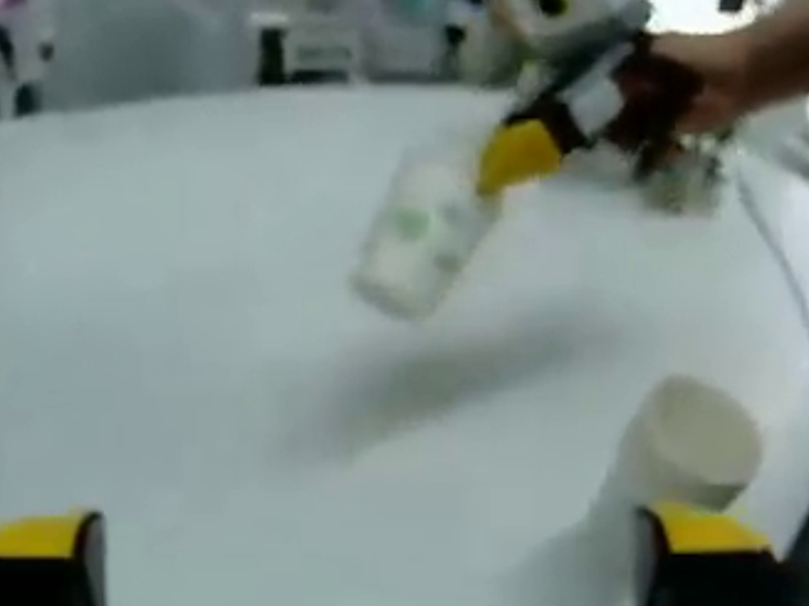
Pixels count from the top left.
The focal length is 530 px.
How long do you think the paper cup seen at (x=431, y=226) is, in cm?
9.8 centimeters.
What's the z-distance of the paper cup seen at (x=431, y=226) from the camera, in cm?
27.5 centimeters.
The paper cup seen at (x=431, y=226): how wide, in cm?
5.4 centimeters.
